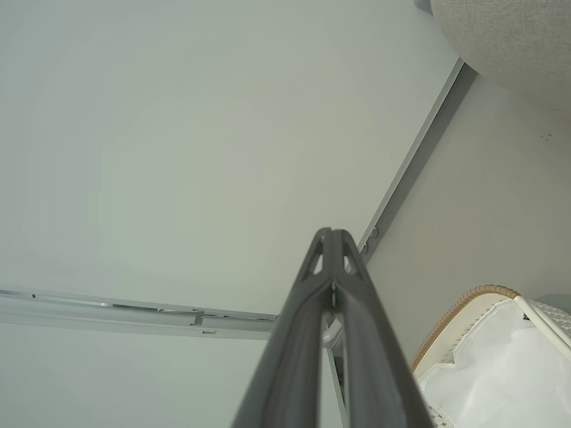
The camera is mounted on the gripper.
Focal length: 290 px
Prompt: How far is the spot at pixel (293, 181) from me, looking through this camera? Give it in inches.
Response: Around 29.1in.

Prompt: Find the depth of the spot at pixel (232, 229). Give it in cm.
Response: That's 80.9cm.

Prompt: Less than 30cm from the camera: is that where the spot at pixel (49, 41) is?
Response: no

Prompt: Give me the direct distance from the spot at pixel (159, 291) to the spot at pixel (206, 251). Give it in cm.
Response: Around 21.3cm.

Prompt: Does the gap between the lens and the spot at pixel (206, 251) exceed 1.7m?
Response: no

